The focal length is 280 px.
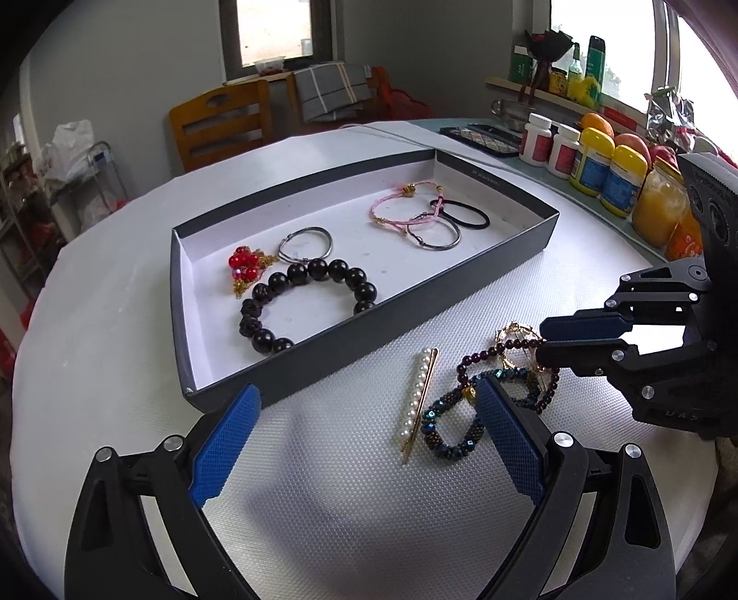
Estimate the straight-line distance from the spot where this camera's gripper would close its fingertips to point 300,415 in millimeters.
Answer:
42

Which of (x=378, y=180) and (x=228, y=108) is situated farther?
(x=228, y=108)

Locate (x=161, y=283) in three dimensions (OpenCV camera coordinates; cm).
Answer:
(-19.2, -2.0, 21.0)

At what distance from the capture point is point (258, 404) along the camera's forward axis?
0.108m

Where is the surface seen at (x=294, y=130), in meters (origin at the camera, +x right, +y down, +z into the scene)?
(-0.299, -0.699, 0.956)

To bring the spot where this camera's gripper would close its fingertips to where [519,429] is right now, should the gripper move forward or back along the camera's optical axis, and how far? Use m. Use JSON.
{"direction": "back", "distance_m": 0.057}

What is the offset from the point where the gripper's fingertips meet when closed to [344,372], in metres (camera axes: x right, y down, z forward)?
(-0.014, 0.003, 0.024)

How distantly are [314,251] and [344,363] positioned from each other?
0.107 m

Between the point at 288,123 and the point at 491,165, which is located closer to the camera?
the point at 491,165

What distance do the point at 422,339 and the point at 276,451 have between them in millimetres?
105

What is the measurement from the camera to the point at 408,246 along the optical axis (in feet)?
0.734

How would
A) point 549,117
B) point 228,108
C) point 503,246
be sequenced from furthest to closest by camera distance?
point 228,108, point 549,117, point 503,246

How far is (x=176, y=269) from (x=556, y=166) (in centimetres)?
52.9

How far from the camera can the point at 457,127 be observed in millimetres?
498

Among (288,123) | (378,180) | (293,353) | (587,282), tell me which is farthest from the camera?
(288,123)

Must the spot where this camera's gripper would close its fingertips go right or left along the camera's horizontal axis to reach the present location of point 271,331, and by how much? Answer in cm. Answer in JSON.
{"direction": "left", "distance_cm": 6.1}

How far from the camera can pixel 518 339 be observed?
15.5 centimetres

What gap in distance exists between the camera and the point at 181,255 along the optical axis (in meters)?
0.193

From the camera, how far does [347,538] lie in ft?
0.312

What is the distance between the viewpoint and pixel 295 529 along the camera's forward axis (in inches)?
3.82

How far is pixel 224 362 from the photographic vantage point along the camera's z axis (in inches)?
6.14

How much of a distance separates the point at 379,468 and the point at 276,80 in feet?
4.020

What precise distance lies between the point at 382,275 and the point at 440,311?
0.050 meters

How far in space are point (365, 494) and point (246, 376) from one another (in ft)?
0.250

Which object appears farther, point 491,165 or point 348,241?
point 491,165

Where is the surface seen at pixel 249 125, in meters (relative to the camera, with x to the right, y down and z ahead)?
(-0.465, -0.696, 0.871)

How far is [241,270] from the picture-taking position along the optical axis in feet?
0.627
